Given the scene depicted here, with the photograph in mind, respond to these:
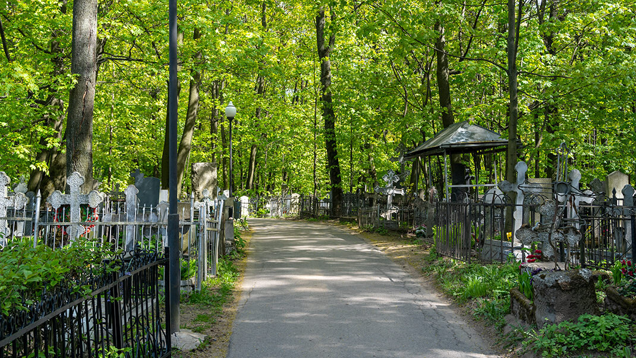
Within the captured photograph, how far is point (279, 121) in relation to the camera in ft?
113

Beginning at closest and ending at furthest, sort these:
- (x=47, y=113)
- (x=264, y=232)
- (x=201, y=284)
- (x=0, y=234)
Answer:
(x=0, y=234) < (x=201, y=284) < (x=47, y=113) < (x=264, y=232)

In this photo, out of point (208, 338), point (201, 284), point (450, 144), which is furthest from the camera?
point (450, 144)

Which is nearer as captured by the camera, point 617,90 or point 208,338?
point 208,338

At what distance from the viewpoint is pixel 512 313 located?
7137 millimetres

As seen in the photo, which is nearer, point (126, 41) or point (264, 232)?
point (126, 41)

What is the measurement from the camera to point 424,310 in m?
8.14

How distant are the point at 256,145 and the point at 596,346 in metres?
34.0

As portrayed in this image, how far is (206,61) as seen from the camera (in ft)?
55.4

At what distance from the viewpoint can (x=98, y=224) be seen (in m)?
7.96

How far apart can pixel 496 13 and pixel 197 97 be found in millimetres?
11194

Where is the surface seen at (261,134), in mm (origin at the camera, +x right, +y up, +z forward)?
(-3895, 3079, 37031)

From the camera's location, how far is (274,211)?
39.8 meters

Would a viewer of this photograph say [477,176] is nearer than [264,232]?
Yes

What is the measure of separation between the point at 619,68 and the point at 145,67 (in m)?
12.8

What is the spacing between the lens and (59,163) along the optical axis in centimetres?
1714

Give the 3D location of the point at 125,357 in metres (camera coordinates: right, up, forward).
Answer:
(-1.58, -1.46, 4.42)

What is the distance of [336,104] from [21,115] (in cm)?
1462

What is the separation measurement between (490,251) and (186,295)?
18.7 feet

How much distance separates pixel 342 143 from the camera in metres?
28.0

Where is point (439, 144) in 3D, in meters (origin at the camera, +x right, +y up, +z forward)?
(3.07, 0.86, 13.62)

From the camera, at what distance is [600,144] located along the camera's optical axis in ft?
76.2

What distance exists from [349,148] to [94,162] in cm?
1310
